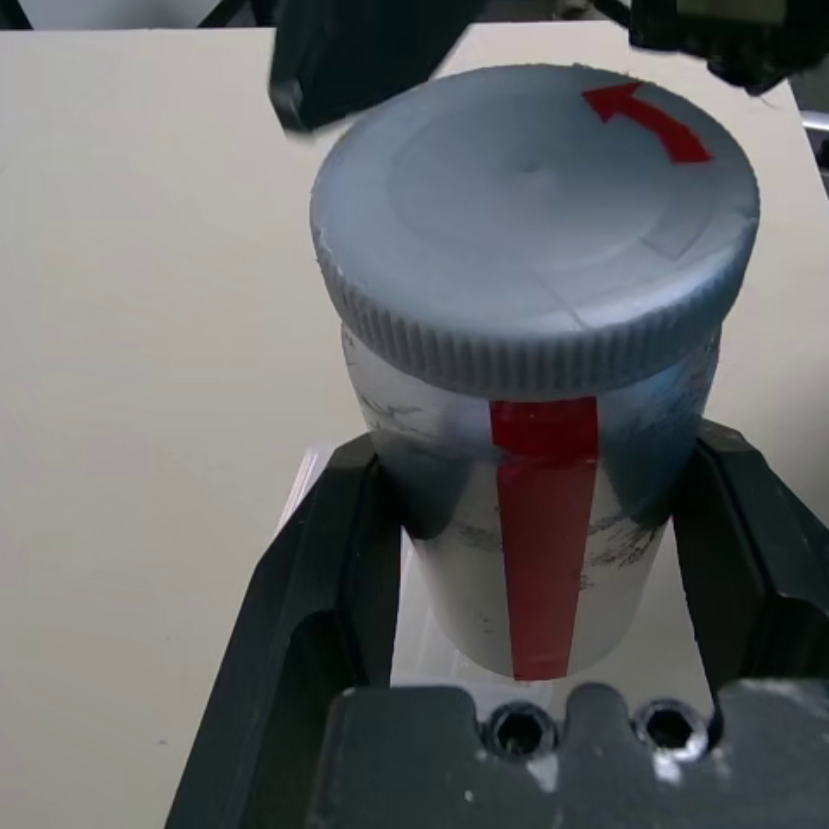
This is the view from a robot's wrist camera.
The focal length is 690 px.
width across the grey cap at (536, 232) ... 1.8 in
the grey cap at (536, 232) z distance from camera ... 2.8 in
measured depth of the curved red arrow at (612, 102) ... 3.2 in
